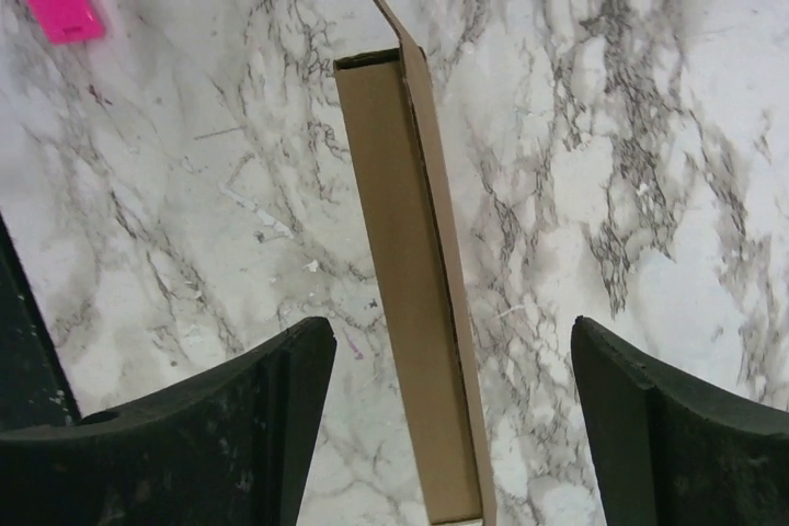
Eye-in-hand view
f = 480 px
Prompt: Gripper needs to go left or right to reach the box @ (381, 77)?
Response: left

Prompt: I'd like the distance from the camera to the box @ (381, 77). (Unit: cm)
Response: 16.1

